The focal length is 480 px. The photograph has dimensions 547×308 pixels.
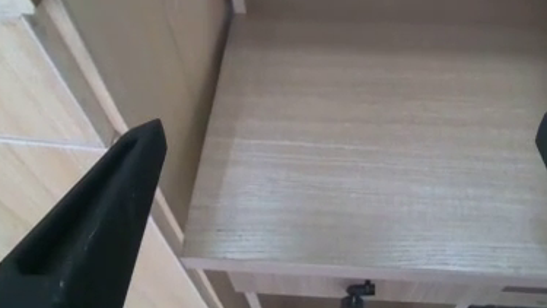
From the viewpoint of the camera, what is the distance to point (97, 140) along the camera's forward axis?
0.353 metres

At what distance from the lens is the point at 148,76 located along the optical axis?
396 mm

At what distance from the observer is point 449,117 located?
49.3cm

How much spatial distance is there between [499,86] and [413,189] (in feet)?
0.549

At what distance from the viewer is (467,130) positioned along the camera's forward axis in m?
0.483

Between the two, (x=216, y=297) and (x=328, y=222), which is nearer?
(x=328, y=222)

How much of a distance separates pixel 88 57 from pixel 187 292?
16.42 inches

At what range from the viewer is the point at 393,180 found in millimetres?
455

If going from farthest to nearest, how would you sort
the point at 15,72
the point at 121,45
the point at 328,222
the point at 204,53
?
the point at 204,53, the point at 328,222, the point at 121,45, the point at 15,72

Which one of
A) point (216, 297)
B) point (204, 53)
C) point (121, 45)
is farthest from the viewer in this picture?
point (216, 297)

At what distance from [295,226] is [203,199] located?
0.090m

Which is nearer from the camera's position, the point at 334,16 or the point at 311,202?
the point at 311,202

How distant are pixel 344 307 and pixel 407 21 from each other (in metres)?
0.336

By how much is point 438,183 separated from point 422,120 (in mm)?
74

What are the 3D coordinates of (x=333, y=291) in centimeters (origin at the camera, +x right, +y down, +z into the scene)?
(5.8, 13.8, 48.8)

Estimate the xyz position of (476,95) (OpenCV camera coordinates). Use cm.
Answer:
(21.3, -6.2, 50.7)

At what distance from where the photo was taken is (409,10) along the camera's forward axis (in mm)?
585

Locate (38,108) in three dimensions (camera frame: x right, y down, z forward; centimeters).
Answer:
(-15.6, -3.0, 33.0)

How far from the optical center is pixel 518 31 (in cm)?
55.8

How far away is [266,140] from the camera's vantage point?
488mm

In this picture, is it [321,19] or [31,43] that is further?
[321,19]

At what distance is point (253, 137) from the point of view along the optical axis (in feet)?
1.610

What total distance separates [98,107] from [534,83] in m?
0.440
